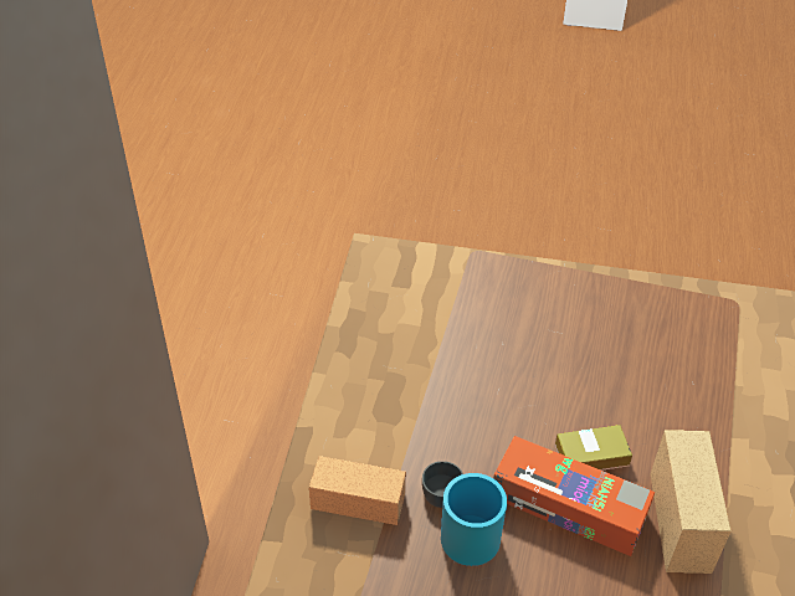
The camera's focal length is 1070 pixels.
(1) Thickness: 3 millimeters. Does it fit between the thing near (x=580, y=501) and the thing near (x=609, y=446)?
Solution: yes
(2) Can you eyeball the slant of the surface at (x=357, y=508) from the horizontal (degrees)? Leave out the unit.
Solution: 90
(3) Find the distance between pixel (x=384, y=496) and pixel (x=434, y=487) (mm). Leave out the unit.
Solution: 72
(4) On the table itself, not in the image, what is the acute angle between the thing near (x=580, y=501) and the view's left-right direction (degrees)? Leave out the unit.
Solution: 27
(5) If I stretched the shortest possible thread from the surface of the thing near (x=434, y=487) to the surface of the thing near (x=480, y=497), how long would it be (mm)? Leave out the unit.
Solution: 10
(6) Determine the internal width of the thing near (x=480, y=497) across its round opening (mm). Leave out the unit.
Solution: 53
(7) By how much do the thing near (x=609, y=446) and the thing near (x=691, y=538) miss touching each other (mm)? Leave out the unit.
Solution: 23
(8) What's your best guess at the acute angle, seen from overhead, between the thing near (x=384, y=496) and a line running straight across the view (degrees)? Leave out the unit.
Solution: 12
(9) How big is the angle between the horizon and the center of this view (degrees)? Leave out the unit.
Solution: 46
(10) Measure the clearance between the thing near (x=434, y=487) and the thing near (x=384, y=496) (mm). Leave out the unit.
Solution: 17
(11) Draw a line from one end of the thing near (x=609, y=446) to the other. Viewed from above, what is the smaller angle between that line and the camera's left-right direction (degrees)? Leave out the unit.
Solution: 10
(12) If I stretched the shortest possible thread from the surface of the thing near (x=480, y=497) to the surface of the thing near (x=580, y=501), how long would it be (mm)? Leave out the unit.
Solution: 24
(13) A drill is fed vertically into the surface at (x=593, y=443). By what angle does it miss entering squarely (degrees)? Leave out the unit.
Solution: 0
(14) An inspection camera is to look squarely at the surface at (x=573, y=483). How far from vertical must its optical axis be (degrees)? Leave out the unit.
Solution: 0
